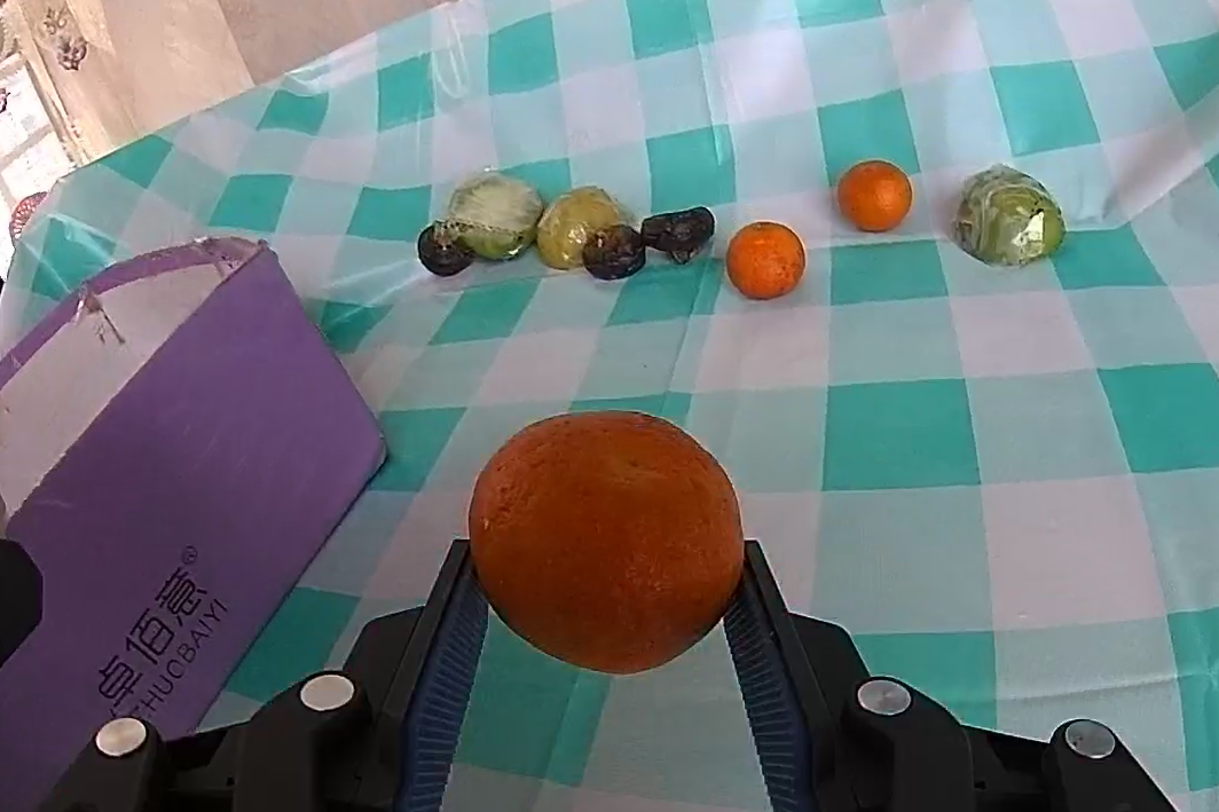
Operator: Please tell me the depth of the purple box as seen from the camera. [cm]
Robot: It's about 21.9 centimetres away.
Operator: please estimate depth for the orange @ [768, 255]
[cm]
Robot: It's about 31.9 centimetres away.
Operator: width check, the orange @ [768, 255] vs 8.3 centimetres: is it wider
(yes/no)
Robot: no
Operator: So how far is the purple box @ [175, 436] from the orange @ [768, 255] in cm?
Robot: I get 26.2 centimetres.
